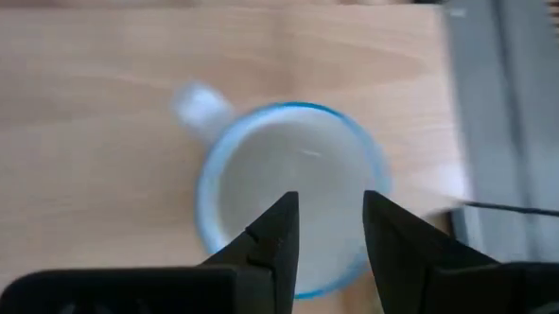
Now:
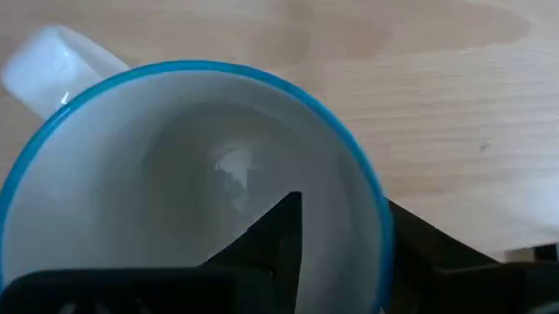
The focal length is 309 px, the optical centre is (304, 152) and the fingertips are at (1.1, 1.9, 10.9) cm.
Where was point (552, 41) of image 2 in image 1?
[437, 76]
